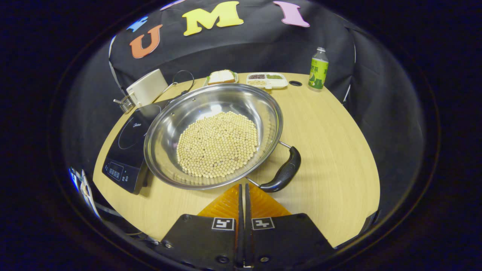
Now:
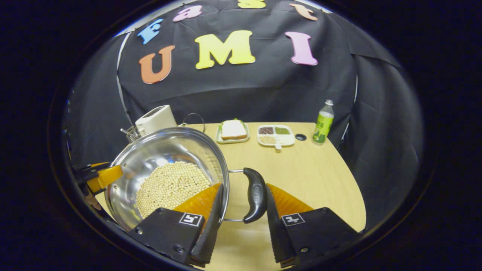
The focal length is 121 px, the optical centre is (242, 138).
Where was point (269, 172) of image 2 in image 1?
hidden
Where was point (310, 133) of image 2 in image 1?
[306, 81]
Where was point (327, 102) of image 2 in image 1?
[318, 49]
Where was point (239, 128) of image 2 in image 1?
[227, 75]
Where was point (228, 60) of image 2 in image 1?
[215, 24]
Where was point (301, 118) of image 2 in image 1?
[296, 71]
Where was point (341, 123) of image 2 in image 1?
[342, 83]
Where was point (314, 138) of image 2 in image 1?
[310, 84]
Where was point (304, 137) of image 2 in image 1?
[299, 84]
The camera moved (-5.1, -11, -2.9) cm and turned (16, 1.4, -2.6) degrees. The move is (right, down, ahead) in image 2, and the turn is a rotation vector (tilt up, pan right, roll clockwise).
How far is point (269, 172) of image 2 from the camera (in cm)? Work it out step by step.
Match in image 1: hidden, so can't triangulate
Depth by eye ≈ 36.7 cm
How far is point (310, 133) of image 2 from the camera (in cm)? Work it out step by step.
Match in image 1: (306, 81)
Lens distortion: too large to triangulate
Depth by eye ≈ 52.5 cm
